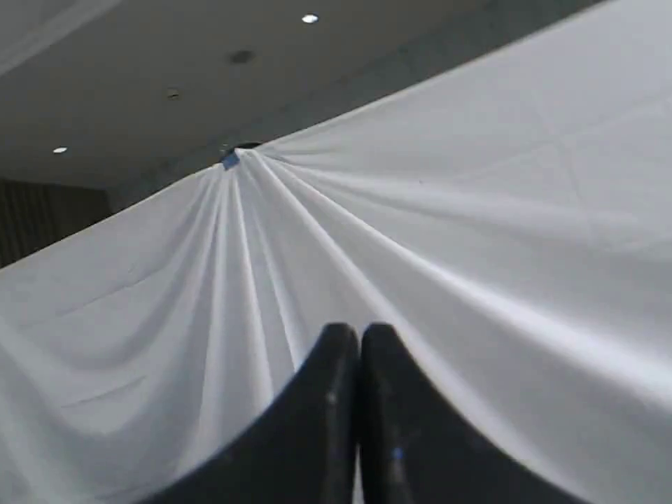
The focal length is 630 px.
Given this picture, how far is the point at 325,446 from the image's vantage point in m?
0.076

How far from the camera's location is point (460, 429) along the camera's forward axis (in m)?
0.079

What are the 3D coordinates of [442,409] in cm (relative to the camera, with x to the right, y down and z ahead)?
(1.4, 2.1, 8.4)

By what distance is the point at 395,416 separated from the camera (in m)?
0.083

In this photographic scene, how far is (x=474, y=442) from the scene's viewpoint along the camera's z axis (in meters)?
0.074

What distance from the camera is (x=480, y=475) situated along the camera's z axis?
0.067 metres

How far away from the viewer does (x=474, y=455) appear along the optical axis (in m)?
0.072

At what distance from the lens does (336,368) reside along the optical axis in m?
0.097

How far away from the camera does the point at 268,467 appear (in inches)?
2.72

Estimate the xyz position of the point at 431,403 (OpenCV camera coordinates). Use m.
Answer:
(0.013, 0.021, 0.086)

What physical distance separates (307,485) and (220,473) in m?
0.010

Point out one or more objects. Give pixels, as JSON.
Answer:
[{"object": "draped cloth", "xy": [464, 244]}]
